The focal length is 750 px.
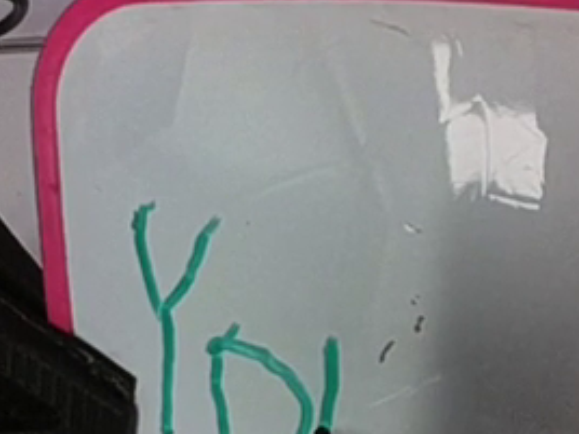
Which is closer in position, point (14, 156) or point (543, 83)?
point (543, 83)

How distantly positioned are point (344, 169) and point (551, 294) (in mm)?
38

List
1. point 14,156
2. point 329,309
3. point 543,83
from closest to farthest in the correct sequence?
point 543,83 < point 329,309 < point 14,156

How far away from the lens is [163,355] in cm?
13.9

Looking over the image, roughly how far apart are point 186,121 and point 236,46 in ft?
0.052

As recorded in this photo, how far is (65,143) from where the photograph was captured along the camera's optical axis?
0.135 m

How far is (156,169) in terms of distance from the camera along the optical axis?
13.0 centimetres

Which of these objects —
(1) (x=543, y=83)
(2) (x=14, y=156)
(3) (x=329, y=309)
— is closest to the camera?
(1) (x=543, y=83)

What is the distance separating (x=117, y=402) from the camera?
144mm

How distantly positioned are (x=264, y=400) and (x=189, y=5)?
7.1cm

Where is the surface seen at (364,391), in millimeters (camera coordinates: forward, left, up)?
(126, -13, -30)

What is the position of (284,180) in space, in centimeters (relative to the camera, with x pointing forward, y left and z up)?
(12.2, 0.1, 0.6)

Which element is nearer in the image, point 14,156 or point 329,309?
point 329,309

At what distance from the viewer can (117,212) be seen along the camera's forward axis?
5.30 inches

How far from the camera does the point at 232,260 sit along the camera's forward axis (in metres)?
0.129

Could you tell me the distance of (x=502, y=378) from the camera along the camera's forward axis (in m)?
0.117

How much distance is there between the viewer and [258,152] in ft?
0.402

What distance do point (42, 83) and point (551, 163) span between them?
0.299ft

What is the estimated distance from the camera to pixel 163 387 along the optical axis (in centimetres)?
14.0

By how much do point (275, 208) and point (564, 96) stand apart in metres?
0.050

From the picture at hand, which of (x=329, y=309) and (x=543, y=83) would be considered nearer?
(x=543, y=83)

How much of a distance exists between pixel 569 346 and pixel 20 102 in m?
0.586

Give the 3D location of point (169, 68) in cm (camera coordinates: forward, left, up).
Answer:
(12.4, 2.0, 2.5)
